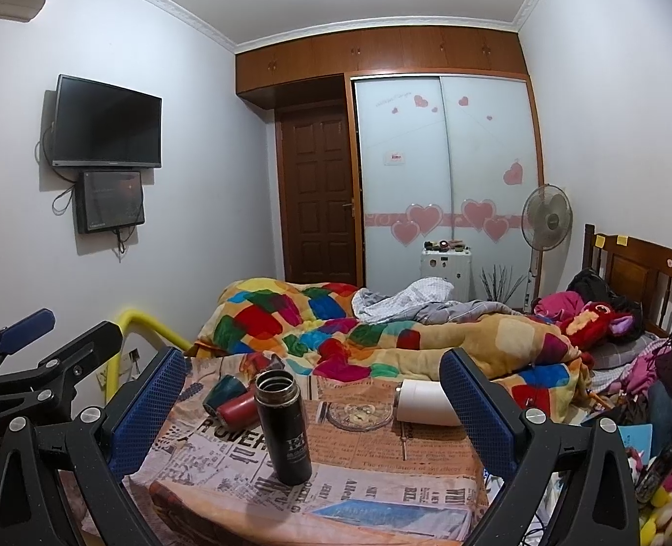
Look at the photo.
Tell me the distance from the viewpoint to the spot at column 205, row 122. Its depth is about 192.7 cm.
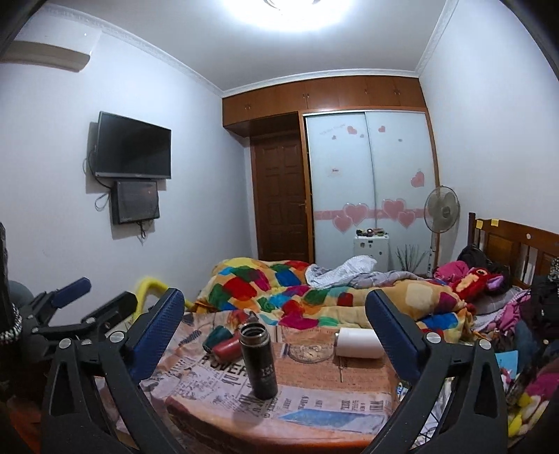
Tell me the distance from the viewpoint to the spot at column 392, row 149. Its depth is about 199.2 cm.
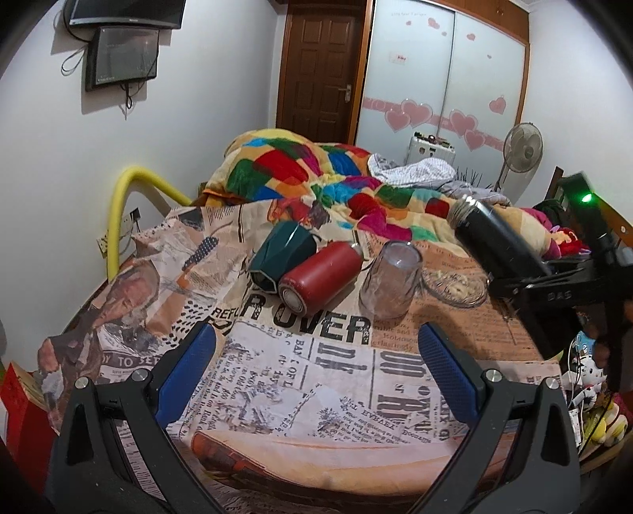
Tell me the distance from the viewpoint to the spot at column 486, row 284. Its depth is about 36.3 cm.
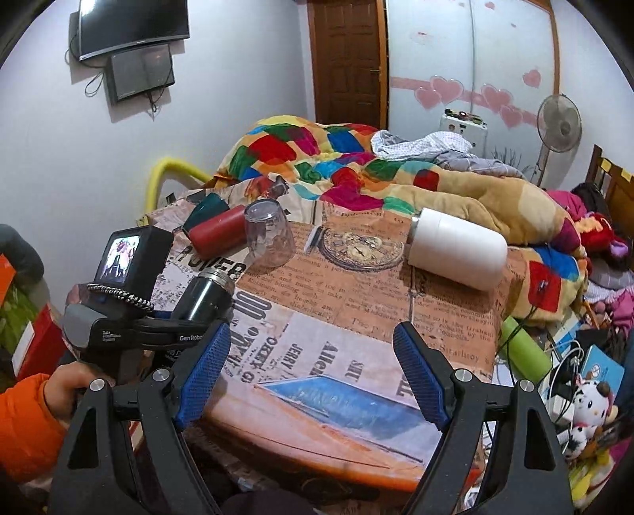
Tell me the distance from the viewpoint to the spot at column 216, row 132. Its depth is about 150.3 cm.
